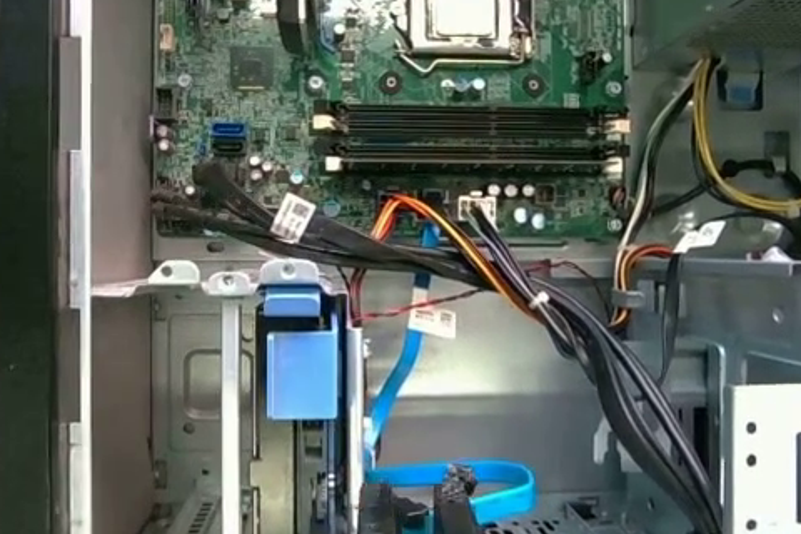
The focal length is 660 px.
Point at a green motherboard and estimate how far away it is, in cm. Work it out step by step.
Position in the image: (392, 17)
Endpoints: (157, 42), (623, 42)
Apparent size = 623 - 157 = 466 px
Real size ~ 24.2 cm
Depth = focal length * real size / apparent size = 660 * 24.2 / 466 = 34.3 cm
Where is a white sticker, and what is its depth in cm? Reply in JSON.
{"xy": [296, 214], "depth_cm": 26.7}
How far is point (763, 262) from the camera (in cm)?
23.0
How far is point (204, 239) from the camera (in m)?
0.341
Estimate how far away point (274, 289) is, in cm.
19.9
